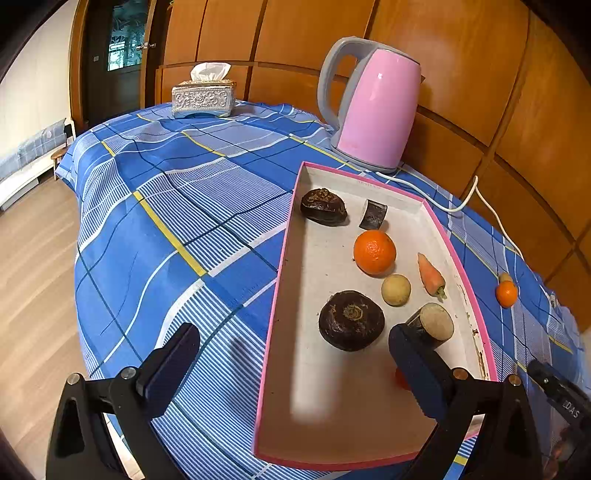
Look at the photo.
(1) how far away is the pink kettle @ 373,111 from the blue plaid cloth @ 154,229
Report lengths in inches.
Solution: 14.3 in.
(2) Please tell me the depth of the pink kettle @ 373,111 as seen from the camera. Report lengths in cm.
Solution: 30.6 cm.
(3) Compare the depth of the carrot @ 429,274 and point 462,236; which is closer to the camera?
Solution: The carrot @ 429,274.
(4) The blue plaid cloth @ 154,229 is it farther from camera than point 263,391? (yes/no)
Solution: Yes.
